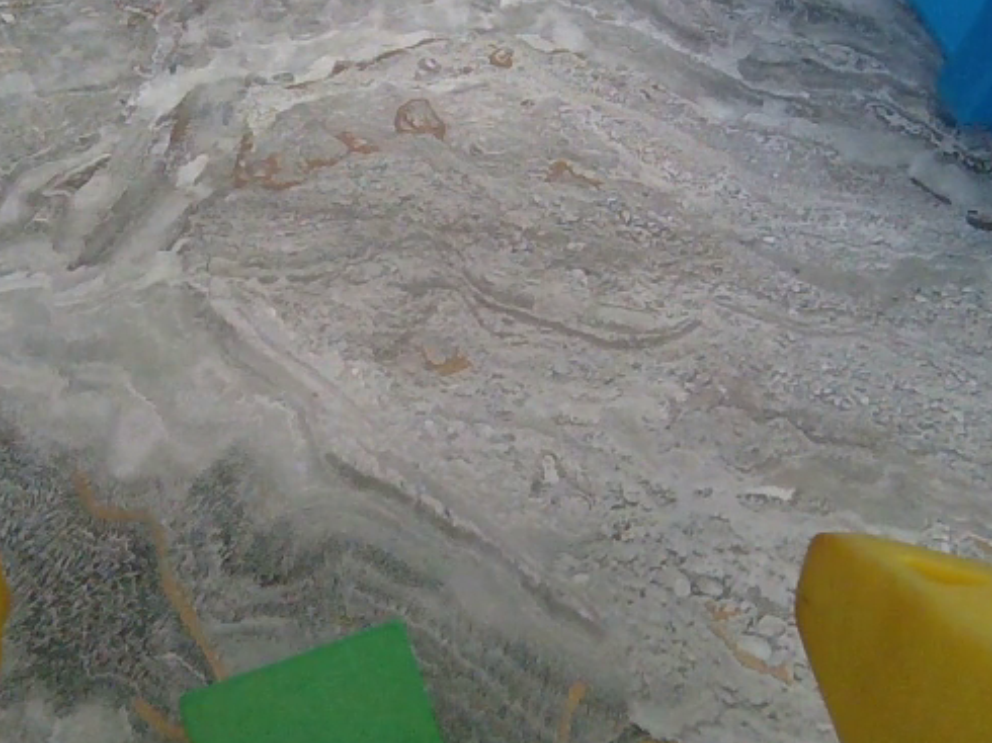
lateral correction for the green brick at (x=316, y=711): Left
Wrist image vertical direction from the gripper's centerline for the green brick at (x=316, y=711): Down
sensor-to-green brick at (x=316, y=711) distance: 103 mm
